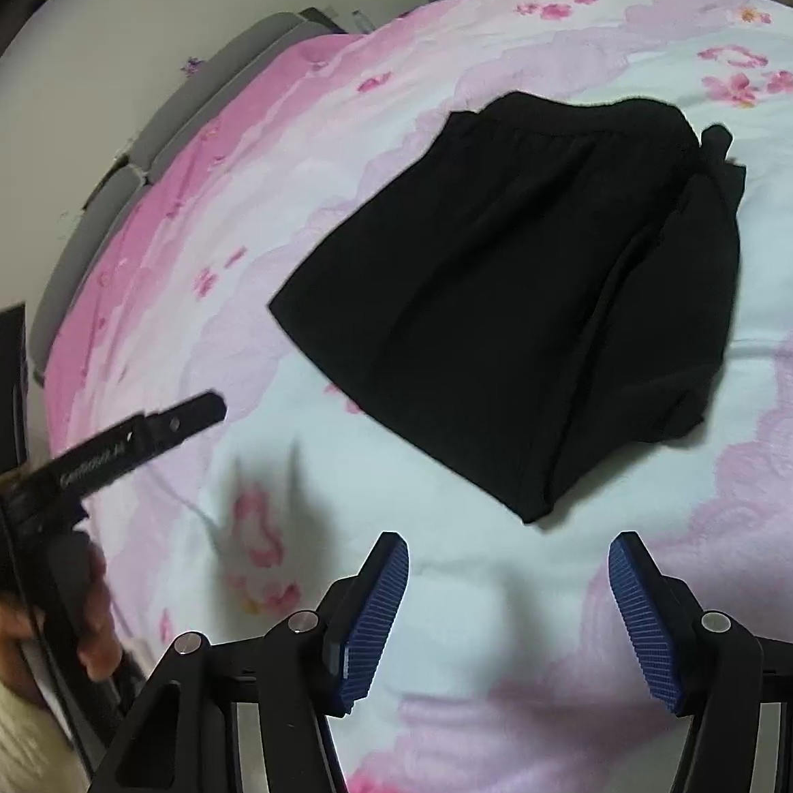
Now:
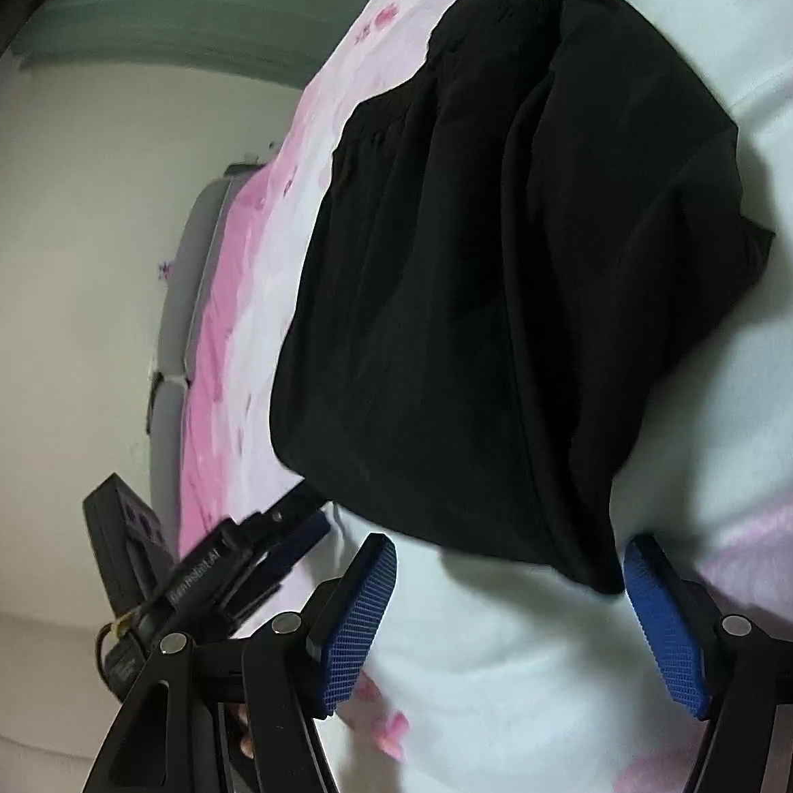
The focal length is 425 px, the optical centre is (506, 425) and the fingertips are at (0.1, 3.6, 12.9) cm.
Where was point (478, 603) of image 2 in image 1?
[425, 496]
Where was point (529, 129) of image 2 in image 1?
[630, 263]
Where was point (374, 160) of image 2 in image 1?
[506, 156]
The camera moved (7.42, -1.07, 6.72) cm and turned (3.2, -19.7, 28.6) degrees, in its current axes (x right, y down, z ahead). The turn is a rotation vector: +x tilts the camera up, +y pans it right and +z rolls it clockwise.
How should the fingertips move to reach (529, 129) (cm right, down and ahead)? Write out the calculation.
Match in image 1: (630, 263)
Lens distortion: significant, but it mostly cancels in the depth
Without the rotation = (630, 263) rotated by (-3.2, 19.7, -28.6) degrees = (695, 187)
Disparity in x = 695 - 529 = 166 px
Pixels from centre = 695 - 506 = 189 px
Depth = (focal length * move right - pixels from centre * move ahead) / disparity = (425 * 7.42 - 189 * 6.72) / 166 = (3153.5 - 1270.08) / 166 = 1883.42 / 166 = 11.3 cm
Right of the camera ≈ 0.7 cm
Down from the camera ≈ -9.6 cm
From the fingertips = (right, down, depth) - fingertips = (0.7, -9.6, 11.3) - (0.1, 3.6, 12.9) = (0.6, -13.2, -1.6) cm
Is that point where the fingertips would close? no
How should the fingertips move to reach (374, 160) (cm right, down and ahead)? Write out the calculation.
Match in image 1: (506, 156)
Lens distortion: significant, but it mostly cancels in the depth
Without the rotation = (506, 156) rotated by (-3.2, 19.7, -28.6) degrees = (525, 182)
Disparity in x = 525 - 374 = 151 px
Pixels from centre = 525 - 506 = 19 px
Depth = (focal length * move right - pixels from centre * move ahead) / disparity = (425 * 7.42 - 19 * 6.72) / 151 = (3153.5 - 127.68) / 151 = 3025.82 / 151 = 20.0 cm
Right of the camera ≈ -7.6 cm
Down from the camera ≈ -15.2 cm
From the fingertips = (right, down, depth) - fingertips = (-7.6, -15.2, 20.0) - (0.1, 3.6, 12.9) = (-7.7, -18.8, 7.1) cm
Is that point where the fingertips would close? no
